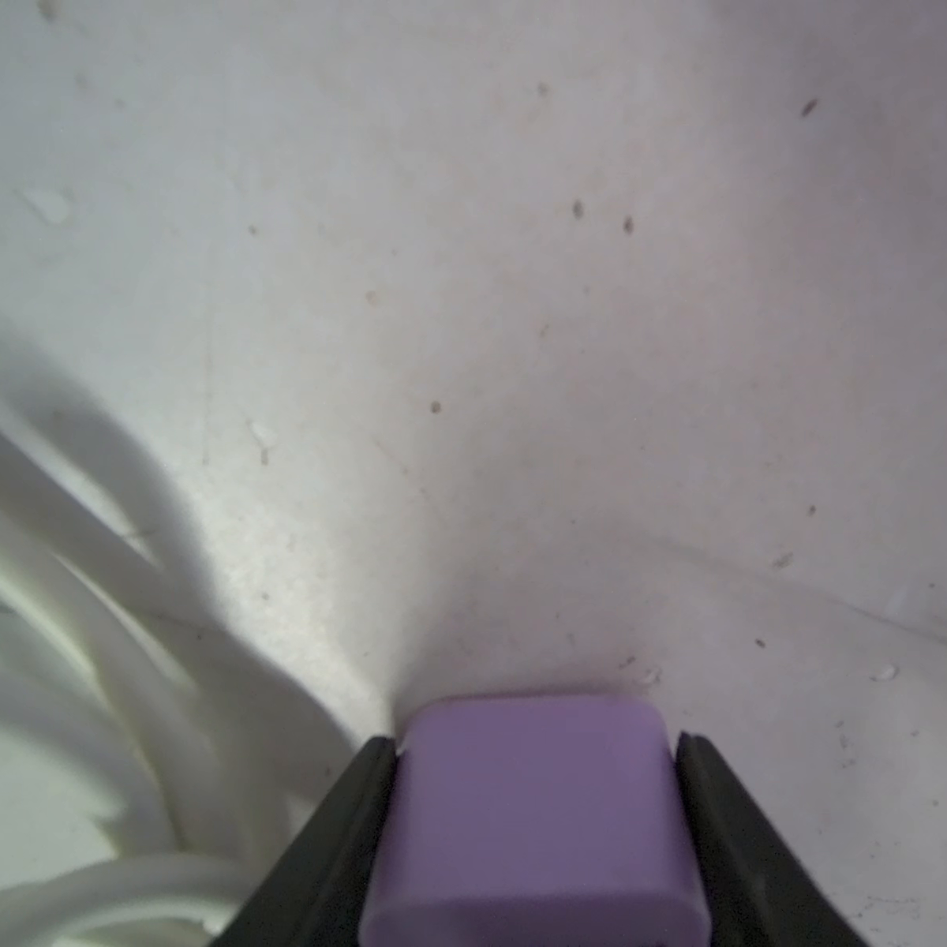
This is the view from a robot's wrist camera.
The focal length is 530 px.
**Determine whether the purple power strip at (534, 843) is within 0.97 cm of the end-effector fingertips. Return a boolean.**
False

